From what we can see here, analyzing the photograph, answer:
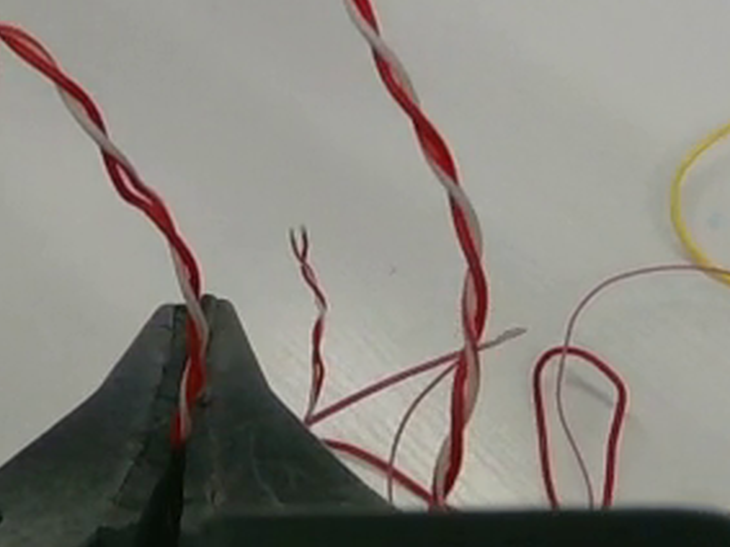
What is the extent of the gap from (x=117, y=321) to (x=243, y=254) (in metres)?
0.06

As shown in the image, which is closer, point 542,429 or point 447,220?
point 542,429

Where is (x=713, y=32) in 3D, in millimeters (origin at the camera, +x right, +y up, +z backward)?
(145, 102, -441)

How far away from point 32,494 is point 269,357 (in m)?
0.34

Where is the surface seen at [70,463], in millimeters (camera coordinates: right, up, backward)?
(-25, -16, -86)

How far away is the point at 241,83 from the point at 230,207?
6.6 centimetres

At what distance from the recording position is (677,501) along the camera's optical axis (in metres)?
0.37

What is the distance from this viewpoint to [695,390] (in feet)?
1.26

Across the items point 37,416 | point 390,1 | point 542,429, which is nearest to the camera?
point 542,429

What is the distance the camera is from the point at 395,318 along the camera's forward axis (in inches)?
16.41

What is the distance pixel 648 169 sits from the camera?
0.42m

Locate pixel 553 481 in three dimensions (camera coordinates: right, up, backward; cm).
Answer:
(6.6, -7.3, -38.2)

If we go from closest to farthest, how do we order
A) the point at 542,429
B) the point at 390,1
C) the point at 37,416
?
1. the point at 542,429
2. the point at 37,416
3. the point at 390,1

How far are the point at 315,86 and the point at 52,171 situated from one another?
134 mm

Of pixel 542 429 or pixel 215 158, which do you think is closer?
pixel 542 429

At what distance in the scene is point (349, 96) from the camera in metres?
0.46

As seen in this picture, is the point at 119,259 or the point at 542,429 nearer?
the point at 542,429

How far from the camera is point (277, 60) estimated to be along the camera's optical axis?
1.570 ft

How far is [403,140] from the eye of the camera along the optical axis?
448 mm

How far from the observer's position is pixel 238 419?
0.320ft

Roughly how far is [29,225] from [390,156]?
0.568ft

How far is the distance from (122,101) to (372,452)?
214 millimetres

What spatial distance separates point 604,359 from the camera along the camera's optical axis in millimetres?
396
